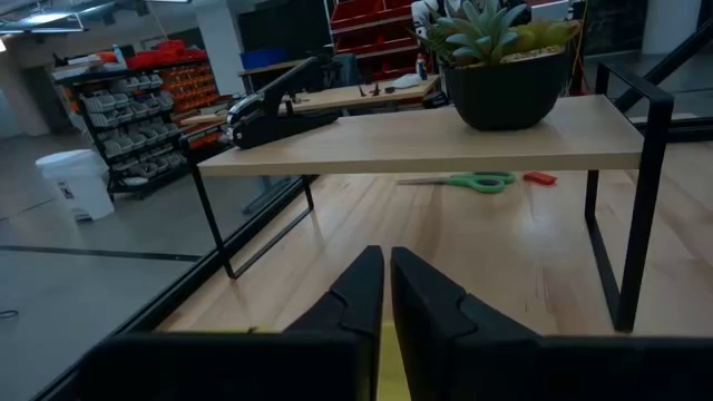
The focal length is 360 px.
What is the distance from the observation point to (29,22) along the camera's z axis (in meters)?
3.696

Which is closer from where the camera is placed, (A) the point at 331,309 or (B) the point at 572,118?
(A) the point at 331,309

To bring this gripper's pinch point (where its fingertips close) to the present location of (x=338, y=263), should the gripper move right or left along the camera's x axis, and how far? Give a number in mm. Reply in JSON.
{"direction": "left", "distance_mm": 36}

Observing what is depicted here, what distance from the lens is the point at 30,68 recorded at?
154.14 inches

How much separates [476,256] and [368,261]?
34.1 cm

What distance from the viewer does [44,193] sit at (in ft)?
13.012

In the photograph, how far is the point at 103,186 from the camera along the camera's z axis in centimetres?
316.0

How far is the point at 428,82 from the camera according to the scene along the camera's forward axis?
2.241 metres

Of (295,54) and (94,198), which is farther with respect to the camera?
(295,54)

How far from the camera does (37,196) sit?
154.24 inches

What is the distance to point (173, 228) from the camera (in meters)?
2.797

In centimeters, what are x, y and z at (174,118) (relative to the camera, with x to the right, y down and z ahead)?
(-200.6, -92.6, 389.4)

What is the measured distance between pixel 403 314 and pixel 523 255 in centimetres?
34.7

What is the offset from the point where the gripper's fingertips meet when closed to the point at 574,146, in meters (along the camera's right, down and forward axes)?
(0.141, -0.059, 0.141)

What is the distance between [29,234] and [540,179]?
4.209m

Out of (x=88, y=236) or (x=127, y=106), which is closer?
(x=88, y=236)

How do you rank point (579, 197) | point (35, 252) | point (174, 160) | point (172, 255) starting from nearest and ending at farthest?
point (579, 197) → point (172, 255) → point (35, 252) → point (174, 160)

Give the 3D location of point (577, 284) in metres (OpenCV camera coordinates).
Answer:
(0.206, 0.076, 0.338)

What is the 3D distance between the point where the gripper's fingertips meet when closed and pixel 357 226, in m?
0.409

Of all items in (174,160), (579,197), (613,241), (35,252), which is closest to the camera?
(613,241)

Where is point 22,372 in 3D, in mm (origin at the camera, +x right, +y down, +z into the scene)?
(-1513, 759, 1612)

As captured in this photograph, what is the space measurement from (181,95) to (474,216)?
4.330 metres

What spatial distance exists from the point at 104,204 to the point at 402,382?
3.724 meters

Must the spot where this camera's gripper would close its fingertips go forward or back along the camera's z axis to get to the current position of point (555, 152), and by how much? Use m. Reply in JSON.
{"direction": "forward", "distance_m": 0.138}

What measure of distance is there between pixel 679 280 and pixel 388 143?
289 millimetres

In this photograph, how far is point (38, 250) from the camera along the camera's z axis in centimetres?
287.2

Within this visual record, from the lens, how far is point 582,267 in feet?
1.177
